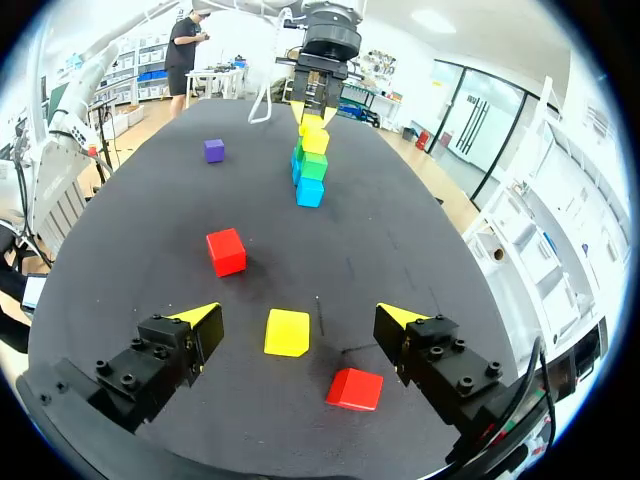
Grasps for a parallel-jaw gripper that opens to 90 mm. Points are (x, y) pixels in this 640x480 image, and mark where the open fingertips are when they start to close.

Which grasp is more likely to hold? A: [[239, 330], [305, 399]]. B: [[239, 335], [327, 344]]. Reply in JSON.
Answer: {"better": "B", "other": "slips"}

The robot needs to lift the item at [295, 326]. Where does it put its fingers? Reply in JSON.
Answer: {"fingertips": [[253, 333], [314, 340]]}

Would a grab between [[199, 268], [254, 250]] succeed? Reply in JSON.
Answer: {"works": true}

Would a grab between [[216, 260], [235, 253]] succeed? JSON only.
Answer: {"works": false, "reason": "too_narrow"}

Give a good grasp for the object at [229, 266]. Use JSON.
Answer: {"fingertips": [[202, 266], [250, 251]]}

